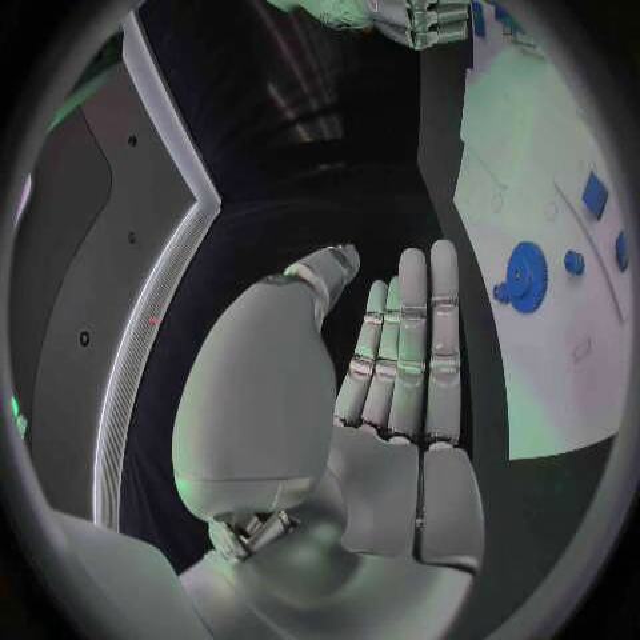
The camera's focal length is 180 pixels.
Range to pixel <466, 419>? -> Maybe 26.1 centimetres.
